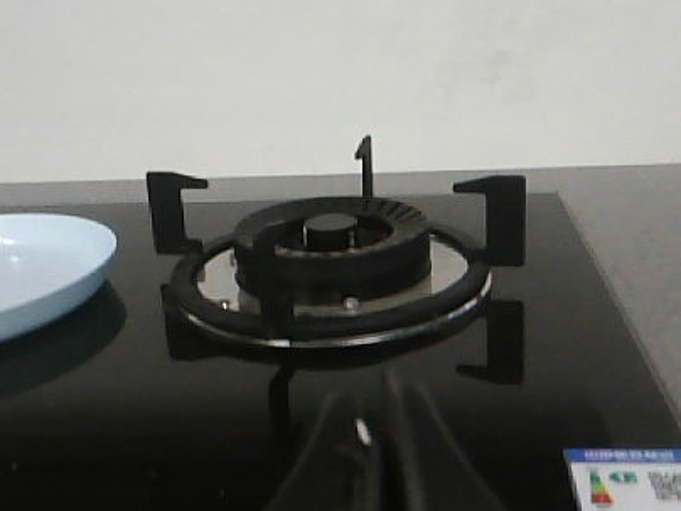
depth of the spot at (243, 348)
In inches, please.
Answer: about 15.6 inches
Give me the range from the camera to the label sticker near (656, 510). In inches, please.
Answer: about 10.4 inches
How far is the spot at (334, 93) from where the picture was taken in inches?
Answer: about 28.1 inches
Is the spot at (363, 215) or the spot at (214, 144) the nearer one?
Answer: the spot at (363, 215)
